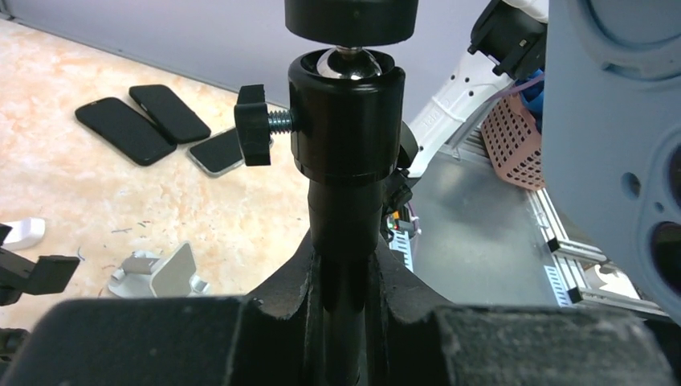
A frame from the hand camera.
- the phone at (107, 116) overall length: 15.6 cm
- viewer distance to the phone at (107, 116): 56.6 cm
